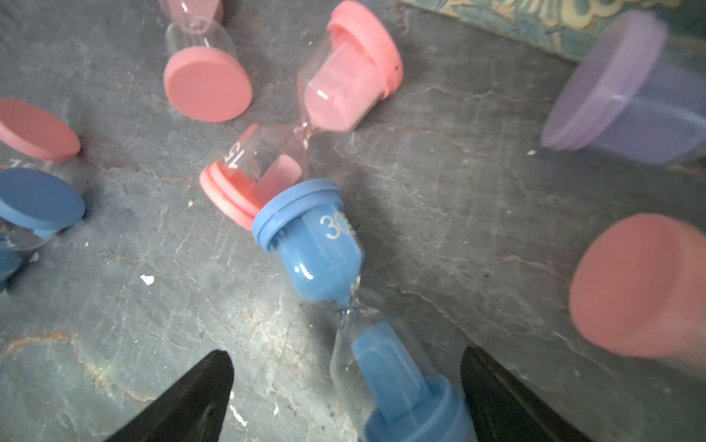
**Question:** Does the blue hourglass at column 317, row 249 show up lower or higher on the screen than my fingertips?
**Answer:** In the image, the blue hourglass at column 317, row 249 appears higher than the fingertips.

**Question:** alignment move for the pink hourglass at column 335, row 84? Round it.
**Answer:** Move 0.01 m left and 0.09 m up.

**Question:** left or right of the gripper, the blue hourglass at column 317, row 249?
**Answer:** From what I can see, left.

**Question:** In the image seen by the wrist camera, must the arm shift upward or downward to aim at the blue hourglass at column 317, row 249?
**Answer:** The gripper should go up.

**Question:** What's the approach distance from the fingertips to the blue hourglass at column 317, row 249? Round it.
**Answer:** It's 0.02 m.

